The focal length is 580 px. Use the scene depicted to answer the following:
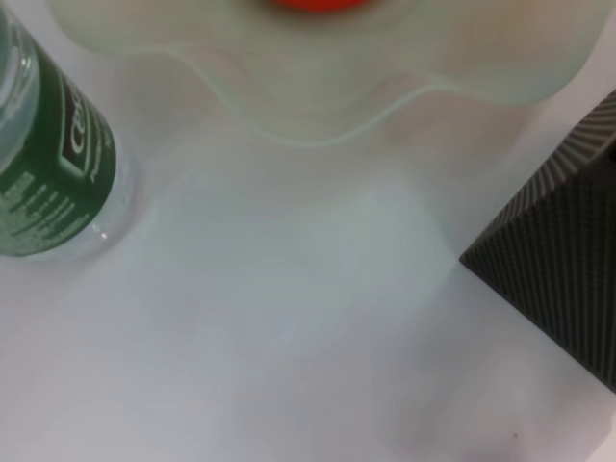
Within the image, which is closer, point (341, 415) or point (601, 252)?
point (601, 252)

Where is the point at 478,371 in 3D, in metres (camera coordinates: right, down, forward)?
(0.057, 0.048, 0.205)

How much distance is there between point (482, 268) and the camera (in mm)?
200

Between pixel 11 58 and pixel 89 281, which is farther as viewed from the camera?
pixel 89 281

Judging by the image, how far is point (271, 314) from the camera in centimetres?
20.9

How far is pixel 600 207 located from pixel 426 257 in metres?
0.10

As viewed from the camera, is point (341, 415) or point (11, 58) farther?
point (341, 415)

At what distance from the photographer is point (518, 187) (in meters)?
0.22

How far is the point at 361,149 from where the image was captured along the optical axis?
0.22 metres

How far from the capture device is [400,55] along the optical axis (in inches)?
8.91

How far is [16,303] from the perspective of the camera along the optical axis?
0.21 metres

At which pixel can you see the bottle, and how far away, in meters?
(43, 164), 0.148 meters

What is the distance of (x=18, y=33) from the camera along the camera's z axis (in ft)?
0.44

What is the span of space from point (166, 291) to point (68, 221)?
49 millimetres

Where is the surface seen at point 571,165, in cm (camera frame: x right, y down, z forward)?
(5.8, -1.5, 13.3)

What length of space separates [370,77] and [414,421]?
12.8 cm

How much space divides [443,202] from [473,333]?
4.9cm

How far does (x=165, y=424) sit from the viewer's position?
0.20 meters
